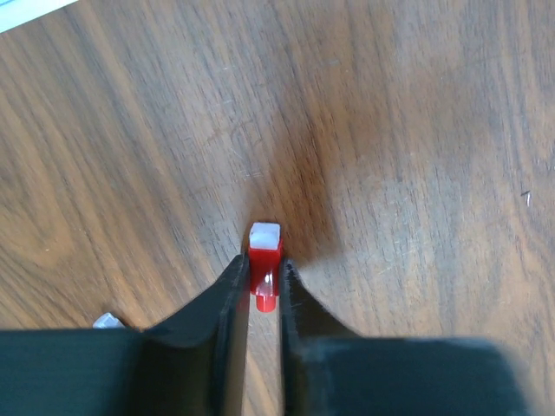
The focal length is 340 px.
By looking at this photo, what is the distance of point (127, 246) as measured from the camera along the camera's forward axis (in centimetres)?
15.8

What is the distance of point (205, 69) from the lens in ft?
0.399

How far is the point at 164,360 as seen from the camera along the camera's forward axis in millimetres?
49

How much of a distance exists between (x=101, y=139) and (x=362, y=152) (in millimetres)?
105

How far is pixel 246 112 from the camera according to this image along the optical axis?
126mm

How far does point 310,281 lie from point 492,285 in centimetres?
7.8

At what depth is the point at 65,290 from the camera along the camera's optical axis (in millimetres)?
175

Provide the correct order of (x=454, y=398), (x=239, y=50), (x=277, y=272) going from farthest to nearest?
(x=277, y=272)
(x=239, y=50)
(x=454, y=398)

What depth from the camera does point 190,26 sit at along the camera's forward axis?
4.58 inches

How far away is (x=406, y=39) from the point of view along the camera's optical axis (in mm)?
110

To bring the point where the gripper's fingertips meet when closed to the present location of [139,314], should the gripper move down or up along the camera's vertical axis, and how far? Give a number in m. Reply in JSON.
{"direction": "down", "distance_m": 0.030}

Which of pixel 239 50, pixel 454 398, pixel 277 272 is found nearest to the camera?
pixel 454 398

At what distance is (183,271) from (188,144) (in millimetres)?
62

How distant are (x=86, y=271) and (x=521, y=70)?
0.661ft

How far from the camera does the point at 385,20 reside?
0.356 feet

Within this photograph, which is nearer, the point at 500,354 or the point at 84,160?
the point at 500,354

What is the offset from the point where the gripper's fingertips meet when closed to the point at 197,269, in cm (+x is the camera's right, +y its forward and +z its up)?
(-3.2, 1.1, -0.3)

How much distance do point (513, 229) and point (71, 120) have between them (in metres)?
0.183

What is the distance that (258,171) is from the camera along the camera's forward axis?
0.444ft

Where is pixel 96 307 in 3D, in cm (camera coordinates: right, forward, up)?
(-9.9, 17.7, -5.1)

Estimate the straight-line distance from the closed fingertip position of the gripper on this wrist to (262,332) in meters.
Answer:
0.043

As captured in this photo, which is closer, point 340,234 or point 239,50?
point 239,50

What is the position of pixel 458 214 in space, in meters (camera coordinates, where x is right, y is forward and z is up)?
(0.069, 0.132, -0.001)

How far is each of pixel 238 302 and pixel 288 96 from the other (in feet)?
0.244

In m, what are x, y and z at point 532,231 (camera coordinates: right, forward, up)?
(0.098, 0.132, -0.008)

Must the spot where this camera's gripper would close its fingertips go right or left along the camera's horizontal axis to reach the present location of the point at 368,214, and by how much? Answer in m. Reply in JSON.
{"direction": "right", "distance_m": 0.043}

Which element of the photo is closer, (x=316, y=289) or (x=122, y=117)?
(x=122, y=117)
